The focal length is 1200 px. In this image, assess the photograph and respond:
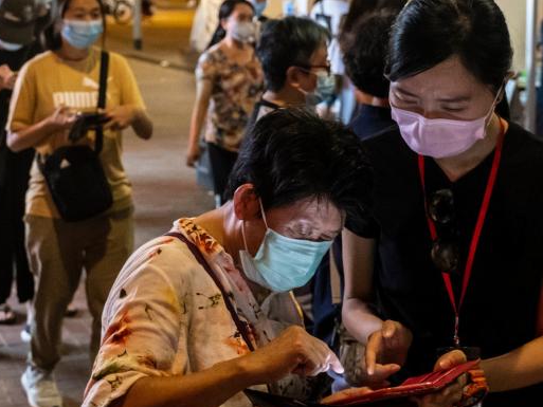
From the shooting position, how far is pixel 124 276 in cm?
225

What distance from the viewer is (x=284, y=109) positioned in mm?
2378

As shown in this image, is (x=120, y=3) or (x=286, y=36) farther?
(x=120, y=3)

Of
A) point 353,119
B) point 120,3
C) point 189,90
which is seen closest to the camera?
point 353,119

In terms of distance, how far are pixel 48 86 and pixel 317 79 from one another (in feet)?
4.01

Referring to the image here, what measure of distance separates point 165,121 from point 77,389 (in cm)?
975

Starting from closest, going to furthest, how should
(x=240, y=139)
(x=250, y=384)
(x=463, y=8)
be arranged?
(x=250, y=384)
(x=463, y=8)
(x=240, y=139)

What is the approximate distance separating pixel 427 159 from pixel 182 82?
703 inches

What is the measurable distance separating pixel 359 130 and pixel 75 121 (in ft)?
5.57

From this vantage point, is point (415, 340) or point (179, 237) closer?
point (179, 237)

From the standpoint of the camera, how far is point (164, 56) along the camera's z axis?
24768mm

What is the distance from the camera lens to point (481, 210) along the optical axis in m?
2.62

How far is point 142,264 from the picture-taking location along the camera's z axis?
2.23 metres

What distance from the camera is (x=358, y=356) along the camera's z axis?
9.25 feet

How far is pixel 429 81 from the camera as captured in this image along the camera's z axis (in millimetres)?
2568

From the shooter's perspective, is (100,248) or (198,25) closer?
(100,248)

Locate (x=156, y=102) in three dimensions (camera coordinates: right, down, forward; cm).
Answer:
(-169, -149, 1771)

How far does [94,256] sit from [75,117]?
0.72 m

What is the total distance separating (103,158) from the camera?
563 cm

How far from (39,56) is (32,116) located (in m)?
0.29

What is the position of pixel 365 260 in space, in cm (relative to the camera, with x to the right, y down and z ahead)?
(22, 14, 285)

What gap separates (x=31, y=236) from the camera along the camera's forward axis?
561 centimetres

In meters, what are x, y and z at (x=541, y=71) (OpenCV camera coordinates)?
(2.11, -1.04, 9.28)
